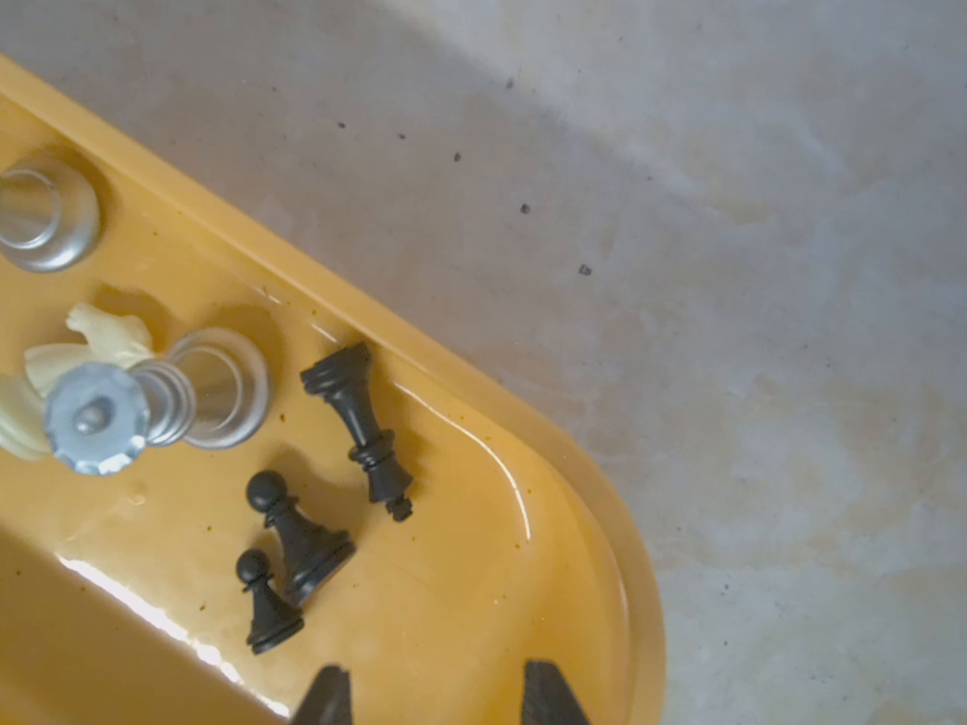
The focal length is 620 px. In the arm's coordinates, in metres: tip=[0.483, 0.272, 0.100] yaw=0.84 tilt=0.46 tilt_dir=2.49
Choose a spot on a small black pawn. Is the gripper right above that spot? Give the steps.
Small black pawn: pixel (317, 548)
Going straight down, the gripper lands at: (455, 503)
Error right in the image ≈ -0.037 m
Error up in the image ≈ -0.009 m
Image right, in the arm's axes = (cos(yaw), sin(yaw)) = (cos(0.84), sin(0.84)) = (0.667, 0.745)
Image up, in the arm's axes = (-sin(yaw), cos(yaw)) = (-0.745, 0.667)
Move = error right × image right + error up × image up = -0.037 × (0.667, 0.745) + (-0.009) × (-0.745, 0.667) = (-0.018, -0.034) m
Goal = tip + move = (0.483, 0.272) + (-0.018, -0.034) = (0.465, 0.238) m
Length of the move = √((-0.018)² + (-0.034)²) = 0.038 m
Lined up (within 0.02 m)? 0.038 ≥ 0.02, so no
